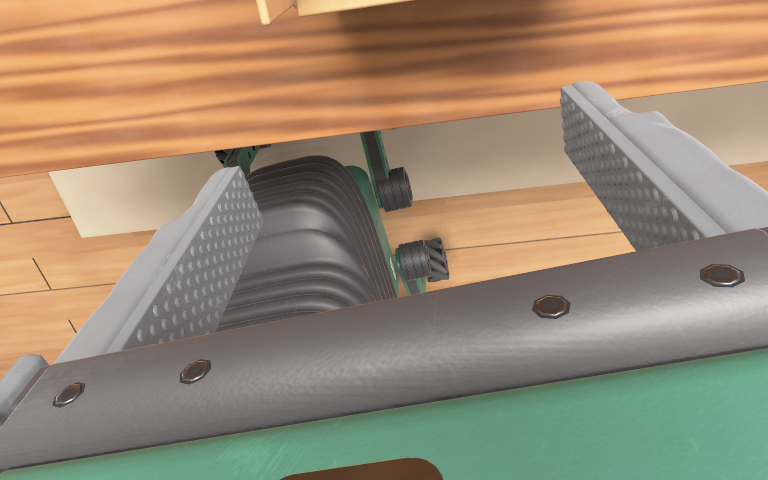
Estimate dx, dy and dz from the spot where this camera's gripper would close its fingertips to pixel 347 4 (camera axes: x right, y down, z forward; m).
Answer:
(-0.029, -0.119, 0.145)

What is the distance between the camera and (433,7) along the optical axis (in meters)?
0.458

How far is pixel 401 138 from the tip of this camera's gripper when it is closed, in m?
1.174

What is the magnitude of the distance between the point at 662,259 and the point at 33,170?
2.081 feet

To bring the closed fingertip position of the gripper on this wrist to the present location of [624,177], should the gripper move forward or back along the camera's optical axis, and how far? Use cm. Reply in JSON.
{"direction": "back", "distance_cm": 6.1}

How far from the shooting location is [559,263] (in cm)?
152.4

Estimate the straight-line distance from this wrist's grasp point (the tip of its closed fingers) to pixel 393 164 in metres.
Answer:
1.200

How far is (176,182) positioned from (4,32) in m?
0.962

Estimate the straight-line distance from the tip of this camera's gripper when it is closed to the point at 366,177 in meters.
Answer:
0.945

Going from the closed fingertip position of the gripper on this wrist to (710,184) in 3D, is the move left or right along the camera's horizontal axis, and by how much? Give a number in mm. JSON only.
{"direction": "right", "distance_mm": 56}

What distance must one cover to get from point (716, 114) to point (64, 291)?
74.67 inches

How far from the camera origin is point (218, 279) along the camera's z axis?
15.3 centimetres

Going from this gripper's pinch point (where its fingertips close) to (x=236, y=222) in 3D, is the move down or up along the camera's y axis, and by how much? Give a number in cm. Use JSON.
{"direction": "down", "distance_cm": 2.2}

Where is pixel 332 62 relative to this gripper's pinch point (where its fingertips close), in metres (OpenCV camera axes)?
(-0.053, -0.136, 0.302)

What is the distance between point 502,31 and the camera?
0.467 m

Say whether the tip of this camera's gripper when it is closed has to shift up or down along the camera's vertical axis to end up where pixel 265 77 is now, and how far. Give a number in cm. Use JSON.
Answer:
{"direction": "up", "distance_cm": 12.5}

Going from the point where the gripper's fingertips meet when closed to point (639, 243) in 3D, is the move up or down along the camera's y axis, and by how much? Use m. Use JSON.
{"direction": "down", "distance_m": 0.029}

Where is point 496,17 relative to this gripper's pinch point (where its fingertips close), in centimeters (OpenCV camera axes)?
(9.3, -16.7, 27.7)

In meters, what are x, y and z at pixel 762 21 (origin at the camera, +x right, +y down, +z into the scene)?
(0.329, -0.190, 0.456)

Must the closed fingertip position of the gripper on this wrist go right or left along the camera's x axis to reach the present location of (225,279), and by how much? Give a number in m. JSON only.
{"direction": "left", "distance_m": 0.053}
